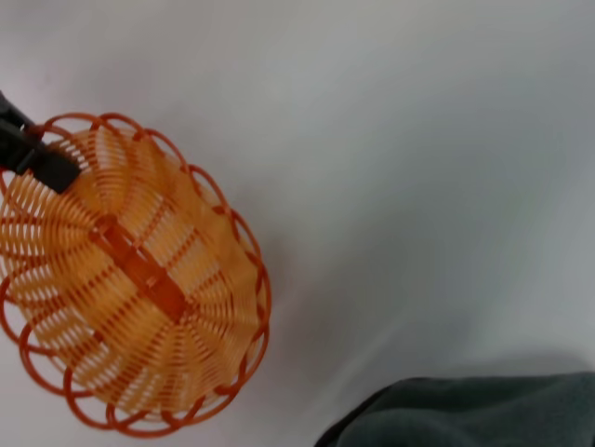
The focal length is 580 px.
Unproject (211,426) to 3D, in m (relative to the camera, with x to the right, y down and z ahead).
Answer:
(-0.043, 0.126, 0.352)

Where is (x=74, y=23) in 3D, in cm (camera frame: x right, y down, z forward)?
(-14.2, -13.3, 40.0)

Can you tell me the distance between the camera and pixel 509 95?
34.7cm

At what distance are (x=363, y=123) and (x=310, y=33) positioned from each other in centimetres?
6.8

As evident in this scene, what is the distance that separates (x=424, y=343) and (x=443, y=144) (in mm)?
119

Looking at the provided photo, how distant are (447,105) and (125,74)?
21.0 centimetres

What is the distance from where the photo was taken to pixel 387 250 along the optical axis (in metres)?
0.348

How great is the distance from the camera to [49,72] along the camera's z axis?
39.6 cm

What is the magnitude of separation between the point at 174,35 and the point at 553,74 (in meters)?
0.238

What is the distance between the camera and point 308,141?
36.0cm

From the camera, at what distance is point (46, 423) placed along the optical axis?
36.6cm

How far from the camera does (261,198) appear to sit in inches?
14.18

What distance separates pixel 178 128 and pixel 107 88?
0.059 metres

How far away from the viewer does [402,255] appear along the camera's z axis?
346 mm

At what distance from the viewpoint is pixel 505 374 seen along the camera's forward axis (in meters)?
0.334

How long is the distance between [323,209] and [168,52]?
0.147 m

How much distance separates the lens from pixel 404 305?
0.343m

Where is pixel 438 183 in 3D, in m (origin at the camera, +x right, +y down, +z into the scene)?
(0.094, -0.021, 0.348)
